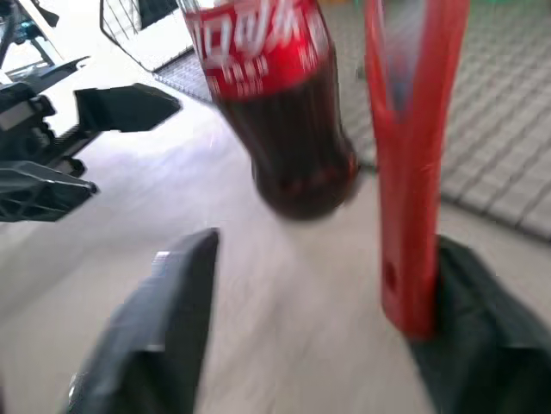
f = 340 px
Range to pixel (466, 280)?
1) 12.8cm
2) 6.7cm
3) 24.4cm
2)
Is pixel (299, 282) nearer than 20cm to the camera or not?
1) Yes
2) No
1)
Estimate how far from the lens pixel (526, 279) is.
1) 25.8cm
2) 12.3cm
2)
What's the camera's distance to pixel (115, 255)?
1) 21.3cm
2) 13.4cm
1)
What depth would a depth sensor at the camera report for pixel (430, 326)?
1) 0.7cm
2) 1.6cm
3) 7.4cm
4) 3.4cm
3)
